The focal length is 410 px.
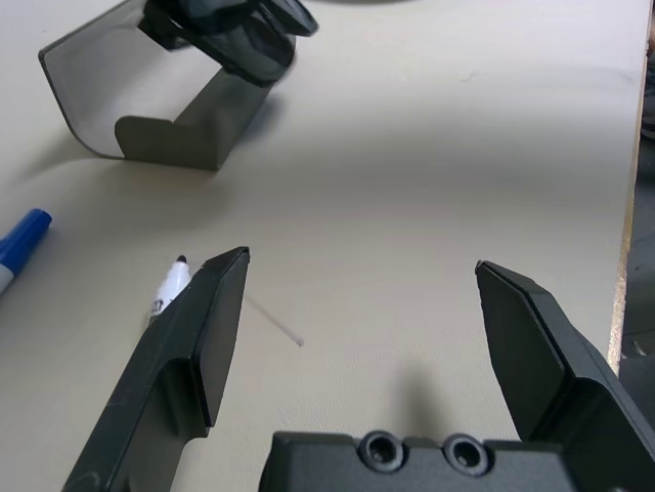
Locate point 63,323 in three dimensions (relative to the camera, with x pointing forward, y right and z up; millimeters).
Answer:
(153, -98, -30)

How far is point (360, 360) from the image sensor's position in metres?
0.14

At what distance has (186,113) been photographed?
208mm

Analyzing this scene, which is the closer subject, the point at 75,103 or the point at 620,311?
the point at 620,311

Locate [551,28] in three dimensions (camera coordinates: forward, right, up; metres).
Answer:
(0.343, 0.198, 0.186)

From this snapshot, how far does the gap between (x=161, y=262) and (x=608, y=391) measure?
0.16m

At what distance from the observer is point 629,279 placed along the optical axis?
0.544 feet

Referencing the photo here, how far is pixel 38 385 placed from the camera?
0.14 m

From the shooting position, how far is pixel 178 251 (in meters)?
0.18

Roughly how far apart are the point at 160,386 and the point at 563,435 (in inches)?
3.12

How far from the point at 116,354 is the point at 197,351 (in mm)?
83

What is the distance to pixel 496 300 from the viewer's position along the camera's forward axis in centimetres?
10.8

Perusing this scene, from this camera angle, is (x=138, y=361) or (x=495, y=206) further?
(x=495, y=206)

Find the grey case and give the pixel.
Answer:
(154,113)

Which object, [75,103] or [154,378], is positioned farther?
[75,103]

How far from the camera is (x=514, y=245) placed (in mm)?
174

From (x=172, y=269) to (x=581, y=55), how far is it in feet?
1.09

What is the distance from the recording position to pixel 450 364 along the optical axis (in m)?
0.14
